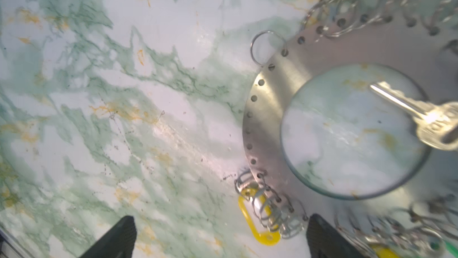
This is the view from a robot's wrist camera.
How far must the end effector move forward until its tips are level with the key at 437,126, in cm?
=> 3.3 centimeters
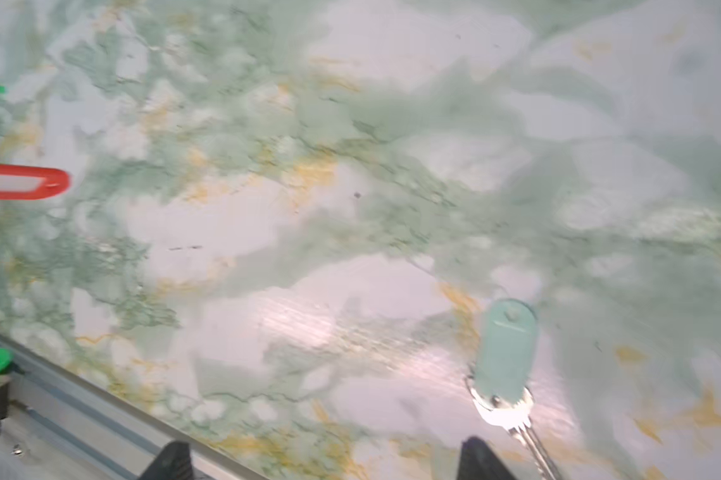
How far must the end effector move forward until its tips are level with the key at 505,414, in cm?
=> 7.9 centimeters
